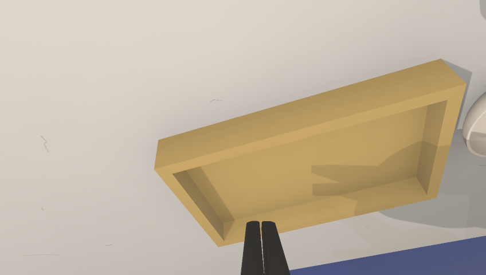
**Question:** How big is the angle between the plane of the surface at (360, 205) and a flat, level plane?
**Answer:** about 90°

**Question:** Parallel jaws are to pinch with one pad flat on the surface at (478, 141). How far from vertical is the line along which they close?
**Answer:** about 54°

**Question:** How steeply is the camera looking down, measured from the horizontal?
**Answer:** about 45°

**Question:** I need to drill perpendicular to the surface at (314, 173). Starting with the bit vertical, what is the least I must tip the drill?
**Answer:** about 0°

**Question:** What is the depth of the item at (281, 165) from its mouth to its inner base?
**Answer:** about 1.4 cm

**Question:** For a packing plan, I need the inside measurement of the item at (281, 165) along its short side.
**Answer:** about 7.9 cm

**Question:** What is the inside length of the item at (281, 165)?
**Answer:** about 13.3 cm

